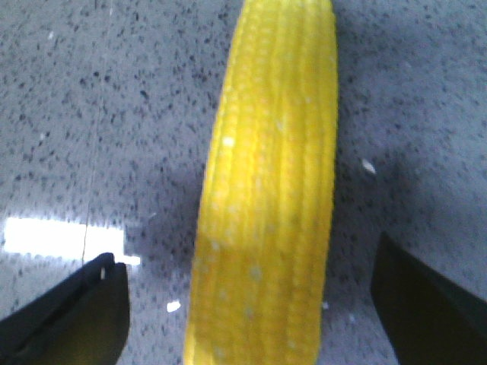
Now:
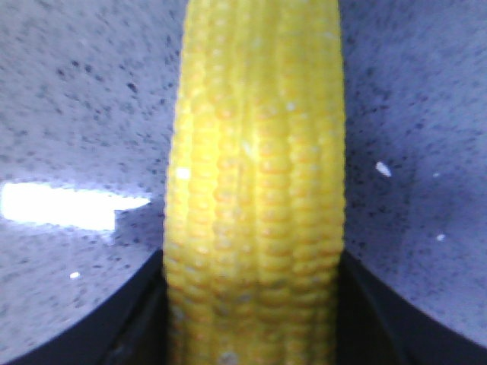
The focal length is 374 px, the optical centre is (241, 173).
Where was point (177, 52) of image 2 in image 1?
[184, 64]
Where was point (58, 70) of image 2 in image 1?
[80, 80]
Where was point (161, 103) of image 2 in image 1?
[169, 108]
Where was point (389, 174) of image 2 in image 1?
[373, 170]
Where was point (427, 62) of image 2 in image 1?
[401, 72]
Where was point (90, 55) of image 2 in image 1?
[109, 67]
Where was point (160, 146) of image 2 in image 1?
[167, 146]
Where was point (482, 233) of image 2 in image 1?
[464, 225]
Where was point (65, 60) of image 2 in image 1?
[88, 71]
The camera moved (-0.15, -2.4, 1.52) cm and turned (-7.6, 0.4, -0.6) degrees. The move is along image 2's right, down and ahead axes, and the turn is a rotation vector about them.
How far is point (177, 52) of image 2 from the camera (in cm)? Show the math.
Same point in image 1: (184, 64)
Lens distortion: small
With the camera's turn undone = (184, 64) rotated by (7.6, -0.4, 0.6) degrees = (180, 7)
Disparity in y = 7 − 52 = -45 px
Pixels from centre = 7 − 173 = -166 px
Depth = (focal length × move down − pixels from centre × move ahead) / disparity = (374 × (-2.4) − (-166) × 1.52) / (-45) = (-897.6 − (-252.32)) / (-45) = -645.28 / (-45) = 14.3 cm
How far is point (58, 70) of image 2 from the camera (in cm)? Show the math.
Same point in image 1: (80, 80)
Lens distortion: small
With the camera's turn undone = (80, 80) rotated by (7.6, -0.4, 0.6) degrees = (71, 23)
Disparity in y = 23 − 70 = -47 px
Pixels from centre = 23 − 173 = -150 px
Depth = (focal length × move down − pixels from centre × move ahead) / disparity = (374 × (-2.4) − (-150) × 1.52) / (-47) = (-897.6 − (-228)) / (-47) = -669.6 / (-47) = 14.2 cm
